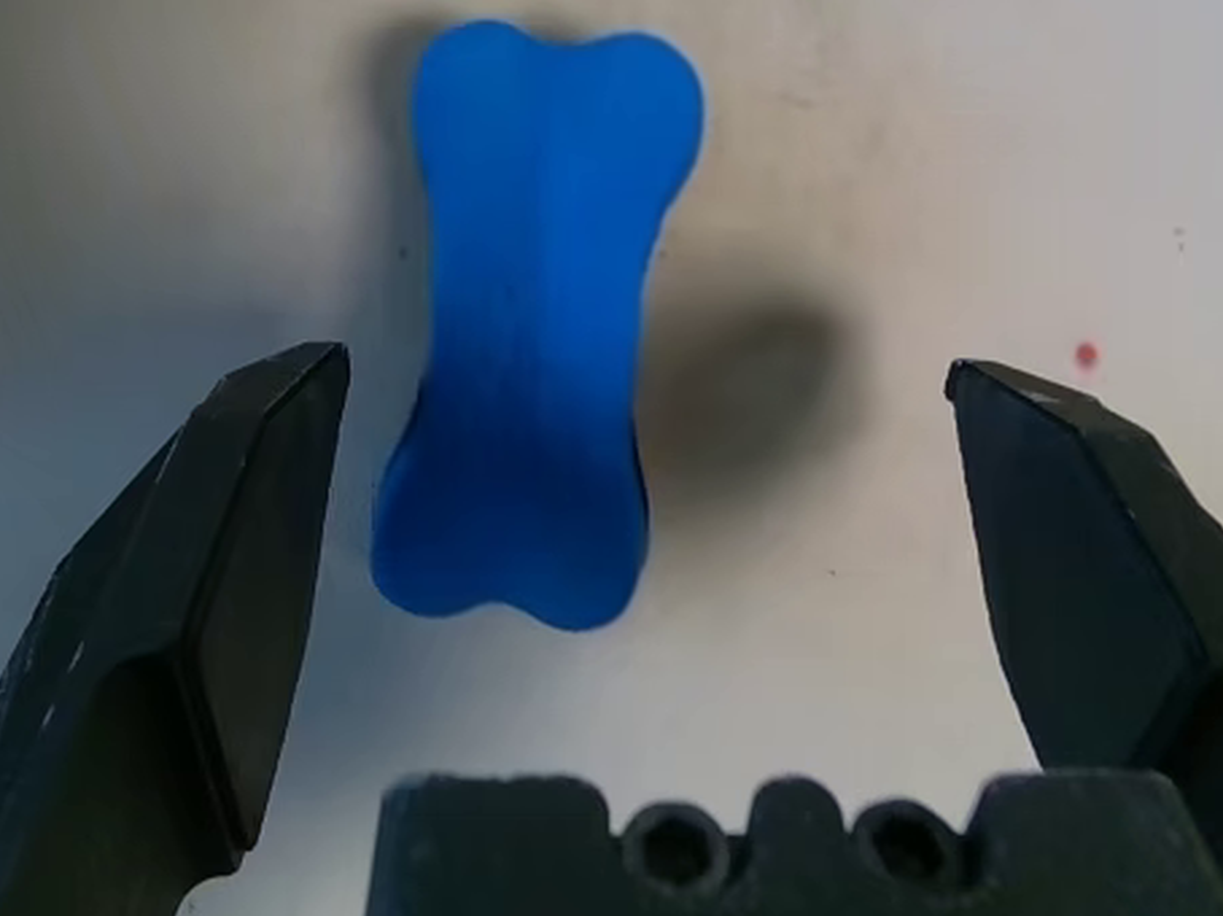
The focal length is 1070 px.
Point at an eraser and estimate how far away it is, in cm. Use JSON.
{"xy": [529, 332], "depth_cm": 11.6}
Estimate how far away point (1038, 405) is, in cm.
10.6
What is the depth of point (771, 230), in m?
0.131
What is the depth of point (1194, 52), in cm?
13.0
